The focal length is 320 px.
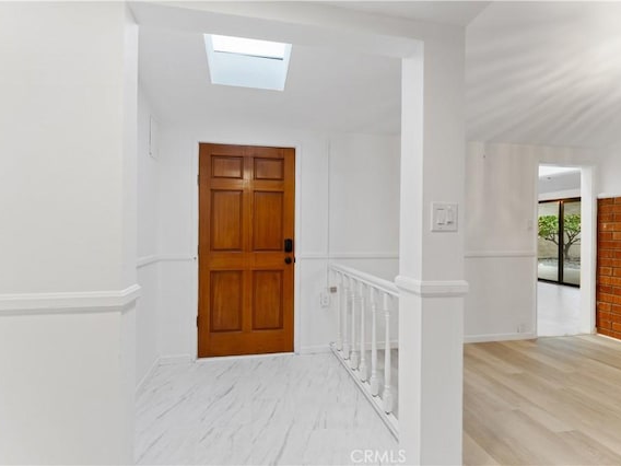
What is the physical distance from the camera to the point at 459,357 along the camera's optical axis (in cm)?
148

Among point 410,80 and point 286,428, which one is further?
point 286,428

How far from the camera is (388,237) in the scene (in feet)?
10.9

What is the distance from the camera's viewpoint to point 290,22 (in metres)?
1.29

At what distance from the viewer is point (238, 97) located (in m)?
2.49

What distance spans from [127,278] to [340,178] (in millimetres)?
2327

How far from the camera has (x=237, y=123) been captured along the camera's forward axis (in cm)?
291

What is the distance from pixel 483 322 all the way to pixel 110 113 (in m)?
3.78

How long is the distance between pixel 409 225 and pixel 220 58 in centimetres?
183

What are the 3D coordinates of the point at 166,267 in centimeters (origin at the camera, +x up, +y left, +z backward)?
(-30, 128, -282)

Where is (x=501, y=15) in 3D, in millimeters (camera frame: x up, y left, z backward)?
(1104, -968, -1673)

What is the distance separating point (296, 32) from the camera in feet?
4.42

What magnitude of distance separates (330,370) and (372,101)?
7.25 feet

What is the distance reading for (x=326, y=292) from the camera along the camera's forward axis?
3121 millimetres

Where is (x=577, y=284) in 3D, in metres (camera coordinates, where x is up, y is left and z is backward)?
(-1.12, -5.74, -7.12)

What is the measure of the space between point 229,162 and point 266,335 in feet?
5.39

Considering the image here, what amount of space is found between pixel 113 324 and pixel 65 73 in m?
0.89

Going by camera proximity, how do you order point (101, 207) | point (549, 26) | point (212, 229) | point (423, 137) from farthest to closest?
point (212, 229), point (549, 26), point (423, 137), point (101, 207)

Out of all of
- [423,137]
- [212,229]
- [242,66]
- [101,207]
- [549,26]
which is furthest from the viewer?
[212,229]

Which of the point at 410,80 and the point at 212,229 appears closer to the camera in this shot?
the point at 410,80

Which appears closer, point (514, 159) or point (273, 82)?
point (273, 82)

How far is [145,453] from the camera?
1.66 m

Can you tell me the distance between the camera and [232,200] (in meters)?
2.96
